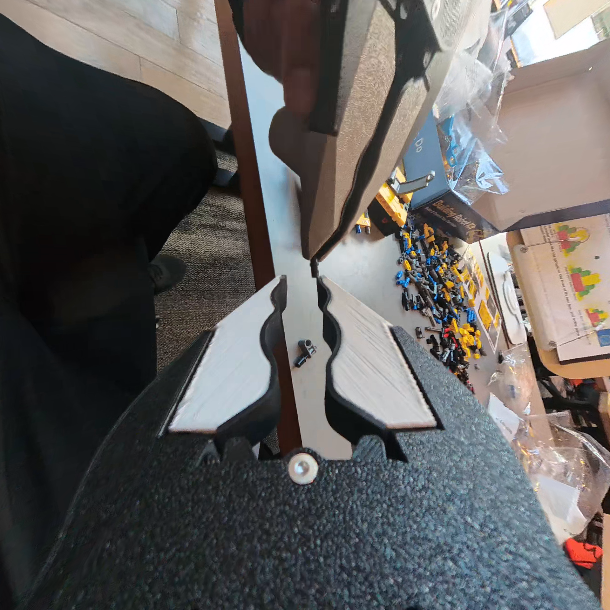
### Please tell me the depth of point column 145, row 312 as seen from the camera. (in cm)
35.5 cm

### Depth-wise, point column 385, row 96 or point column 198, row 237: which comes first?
point column 385, row 96

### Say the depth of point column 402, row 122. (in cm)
12.9 cm

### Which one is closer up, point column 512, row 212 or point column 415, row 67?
point column 415, row 67

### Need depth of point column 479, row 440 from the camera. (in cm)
6.1 cm

